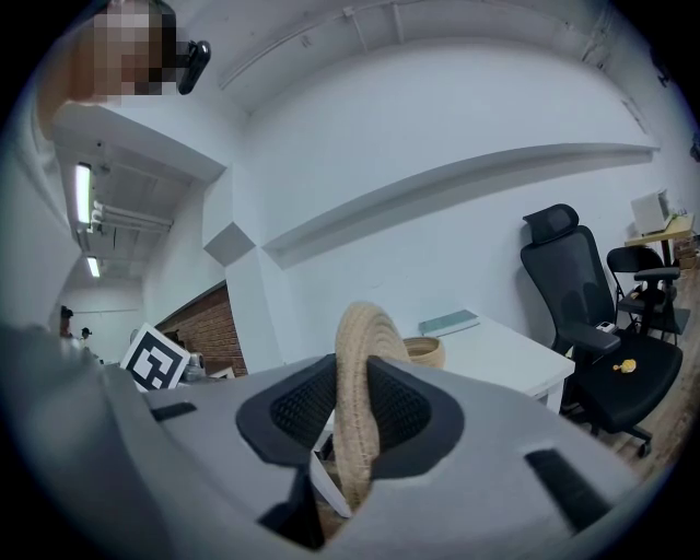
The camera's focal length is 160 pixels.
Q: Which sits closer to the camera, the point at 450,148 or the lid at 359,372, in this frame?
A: lid at 359,372
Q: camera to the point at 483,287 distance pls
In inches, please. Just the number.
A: 28.3
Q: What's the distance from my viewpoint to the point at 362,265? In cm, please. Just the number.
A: 92.7
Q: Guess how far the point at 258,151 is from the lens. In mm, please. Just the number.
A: 1042
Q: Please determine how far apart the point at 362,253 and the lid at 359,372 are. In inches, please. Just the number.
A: 33.6
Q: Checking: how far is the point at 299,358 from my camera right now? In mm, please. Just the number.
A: 962
